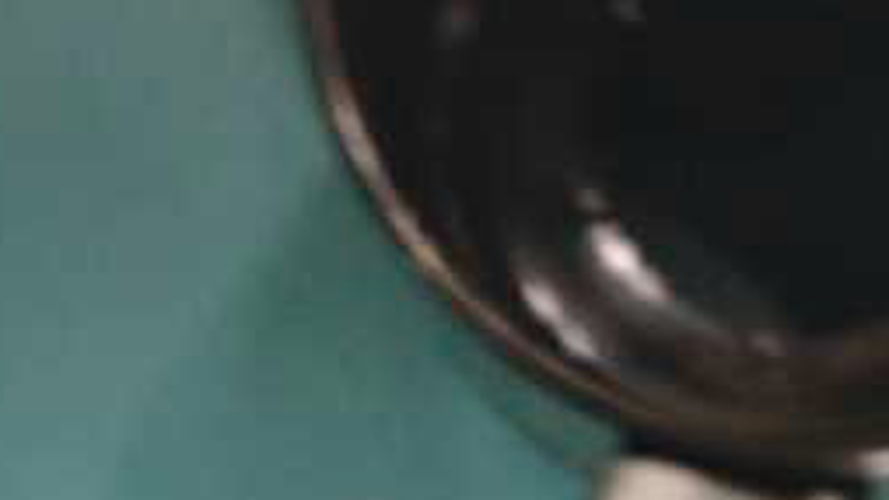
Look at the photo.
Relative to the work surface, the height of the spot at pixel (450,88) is 2.5 cm.
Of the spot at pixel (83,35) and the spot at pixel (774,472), the spot at pixel (83,35) is lower.
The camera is 20.7 cm above the work surface.
